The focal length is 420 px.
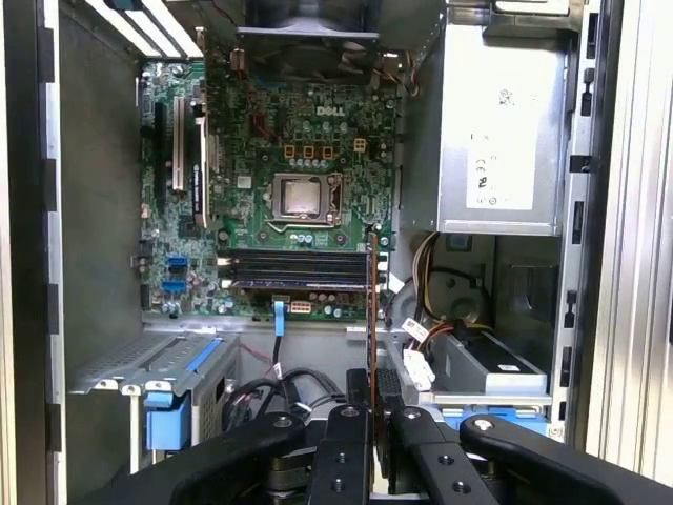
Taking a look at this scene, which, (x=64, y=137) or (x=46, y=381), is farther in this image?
(x=64, y=137)

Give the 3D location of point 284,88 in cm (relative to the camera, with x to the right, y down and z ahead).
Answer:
(-5.0, -16.1, 39.6)

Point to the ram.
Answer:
(373, 305)

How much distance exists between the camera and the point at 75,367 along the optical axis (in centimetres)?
28.2

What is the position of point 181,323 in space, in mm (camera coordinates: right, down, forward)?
(-157, 67, 417)

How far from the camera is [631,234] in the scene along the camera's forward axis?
0.253 m

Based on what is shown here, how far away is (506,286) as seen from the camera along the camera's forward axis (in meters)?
0.392

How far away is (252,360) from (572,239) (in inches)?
12.44

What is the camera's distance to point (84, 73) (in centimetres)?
31.1

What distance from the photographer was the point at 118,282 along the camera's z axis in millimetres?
366

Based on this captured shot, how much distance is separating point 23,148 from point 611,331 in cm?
37.6

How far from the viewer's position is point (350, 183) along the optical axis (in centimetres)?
40.4

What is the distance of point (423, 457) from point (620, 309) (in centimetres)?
22.9

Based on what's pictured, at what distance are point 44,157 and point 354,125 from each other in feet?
0.835

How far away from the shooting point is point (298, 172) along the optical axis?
1.318ft

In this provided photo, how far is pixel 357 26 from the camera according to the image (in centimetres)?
26.1

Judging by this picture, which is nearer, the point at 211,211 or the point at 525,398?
the point at 525,398

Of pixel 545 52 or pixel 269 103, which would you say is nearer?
pixel 545 52
